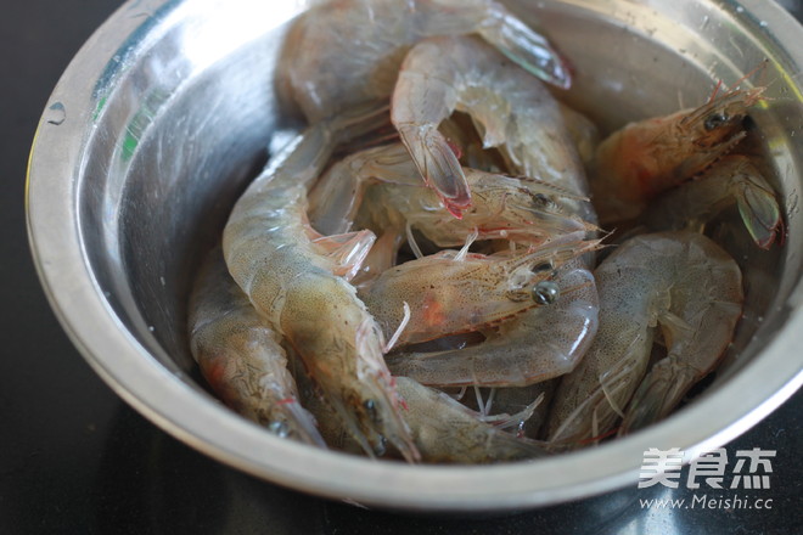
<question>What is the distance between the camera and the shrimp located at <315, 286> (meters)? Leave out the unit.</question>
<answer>0.373</answer>
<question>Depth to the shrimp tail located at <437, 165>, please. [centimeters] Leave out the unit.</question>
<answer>40.0</answer>
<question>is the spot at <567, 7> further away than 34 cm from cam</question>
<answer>yes</answer>
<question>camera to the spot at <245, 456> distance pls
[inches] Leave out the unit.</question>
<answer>12.0</answer>
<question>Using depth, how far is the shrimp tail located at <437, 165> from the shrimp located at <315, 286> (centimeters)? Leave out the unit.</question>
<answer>5.8</answer>
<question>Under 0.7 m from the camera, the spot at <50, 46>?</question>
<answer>yes</answer>
